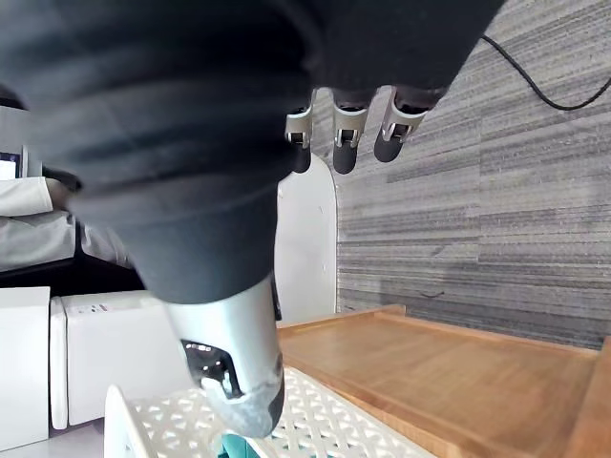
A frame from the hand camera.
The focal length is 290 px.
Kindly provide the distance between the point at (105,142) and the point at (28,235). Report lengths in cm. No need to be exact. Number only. 108
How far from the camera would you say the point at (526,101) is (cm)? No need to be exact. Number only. 50
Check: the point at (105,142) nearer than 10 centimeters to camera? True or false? True.
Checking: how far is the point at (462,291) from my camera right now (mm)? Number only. 572
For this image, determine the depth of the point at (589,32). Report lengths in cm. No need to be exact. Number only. 44
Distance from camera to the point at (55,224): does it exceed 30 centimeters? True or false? True.
